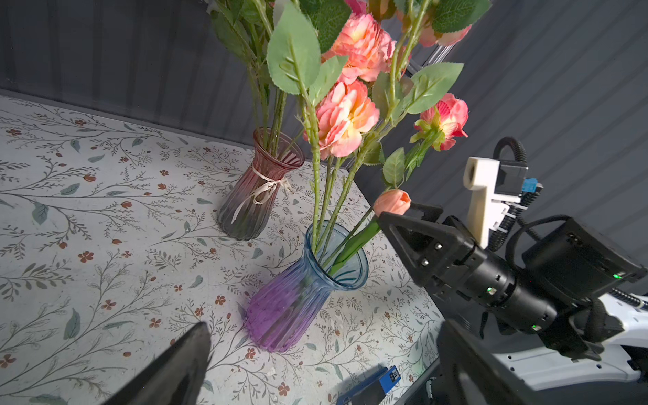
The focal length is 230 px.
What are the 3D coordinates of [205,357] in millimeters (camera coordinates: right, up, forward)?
(-47, -58, 92)

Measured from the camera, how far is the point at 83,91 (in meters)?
0.498

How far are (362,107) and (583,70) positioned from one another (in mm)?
752

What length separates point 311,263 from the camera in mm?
277

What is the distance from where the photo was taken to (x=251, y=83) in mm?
300

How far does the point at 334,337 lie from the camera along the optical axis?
477 mm

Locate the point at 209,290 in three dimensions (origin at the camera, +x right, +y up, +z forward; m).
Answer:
(-0.199, -0.142, 0.402)

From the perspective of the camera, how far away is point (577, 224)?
0.219 meters

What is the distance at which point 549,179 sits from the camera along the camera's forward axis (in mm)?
619

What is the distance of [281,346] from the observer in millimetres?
371

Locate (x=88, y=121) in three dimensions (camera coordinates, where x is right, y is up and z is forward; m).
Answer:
(-0.488, 0.157, 0.477)

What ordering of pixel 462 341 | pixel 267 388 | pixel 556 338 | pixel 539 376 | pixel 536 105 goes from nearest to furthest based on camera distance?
pixel 462 341, pixel 556 338, pixel 267 388, pixel 539 376, pixel 536 105

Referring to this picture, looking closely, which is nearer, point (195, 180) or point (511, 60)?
point (195, 180)

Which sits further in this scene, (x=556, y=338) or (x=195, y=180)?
(x=195, y=180)

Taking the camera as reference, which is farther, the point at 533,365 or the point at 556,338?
the point at 533,365

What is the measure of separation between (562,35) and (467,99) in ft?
0.784

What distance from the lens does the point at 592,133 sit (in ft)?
1.855

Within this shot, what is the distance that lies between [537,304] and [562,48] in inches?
28.75

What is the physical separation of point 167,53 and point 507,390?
2.298ft

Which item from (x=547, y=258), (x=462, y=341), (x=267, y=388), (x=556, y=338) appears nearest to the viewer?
(x=462, y=341)

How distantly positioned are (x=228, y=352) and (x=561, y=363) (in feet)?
1.829

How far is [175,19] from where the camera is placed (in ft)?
1.571

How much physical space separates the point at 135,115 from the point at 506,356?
95.2 centimetres
